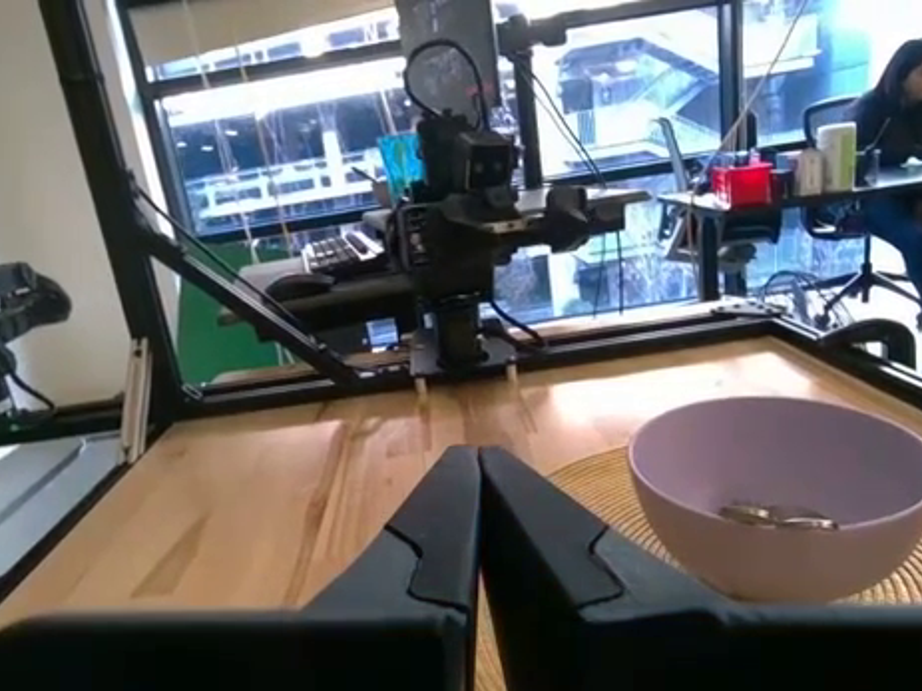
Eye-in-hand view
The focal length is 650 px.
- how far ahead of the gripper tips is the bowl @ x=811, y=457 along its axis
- 24.1 centimetres
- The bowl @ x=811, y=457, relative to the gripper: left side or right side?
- right
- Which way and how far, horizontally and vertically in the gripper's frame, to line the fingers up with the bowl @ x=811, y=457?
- right: 22.2 centimetres, down: 13.2 centimetres
